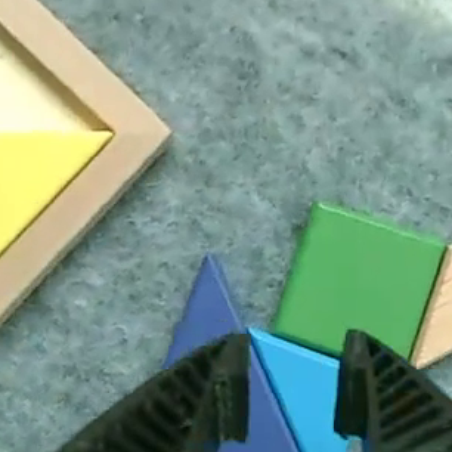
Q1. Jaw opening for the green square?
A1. Approximately 3.5 centimetres.

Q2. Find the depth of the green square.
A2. Approximately 16.7 centimetres.

